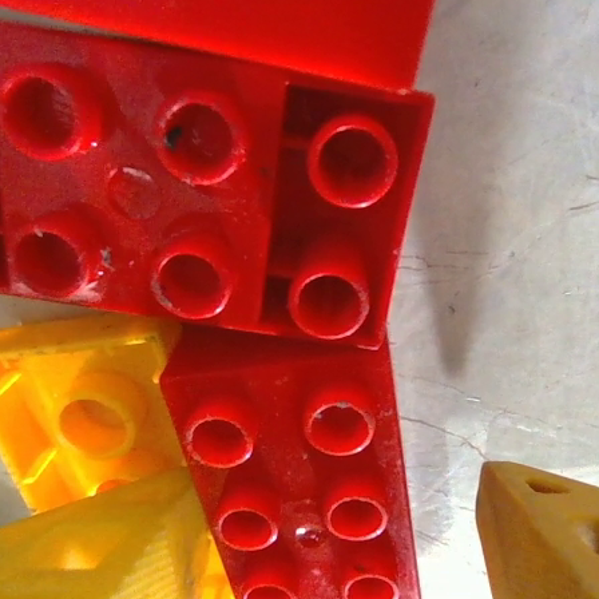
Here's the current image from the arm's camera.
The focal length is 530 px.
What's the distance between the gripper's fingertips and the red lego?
~0.8 in.
